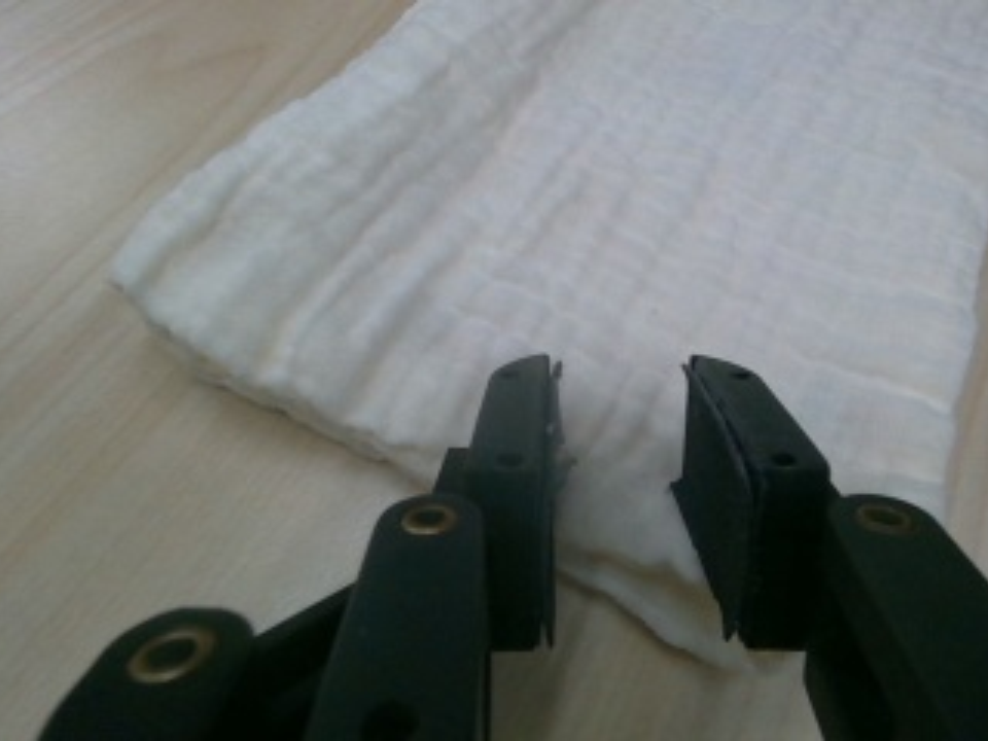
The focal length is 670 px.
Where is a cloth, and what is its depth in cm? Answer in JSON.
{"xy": [625, 183], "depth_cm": 14.5}
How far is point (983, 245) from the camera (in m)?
0.152
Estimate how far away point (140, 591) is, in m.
0.098
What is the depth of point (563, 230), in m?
0.125
